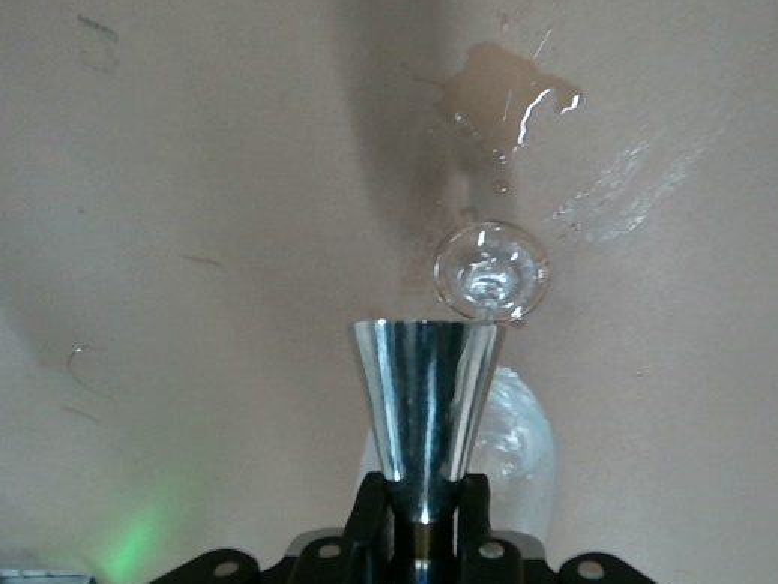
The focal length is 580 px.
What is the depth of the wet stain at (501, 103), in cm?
28.1
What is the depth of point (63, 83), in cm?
31.3
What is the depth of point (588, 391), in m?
0.395
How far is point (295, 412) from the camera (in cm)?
44.8
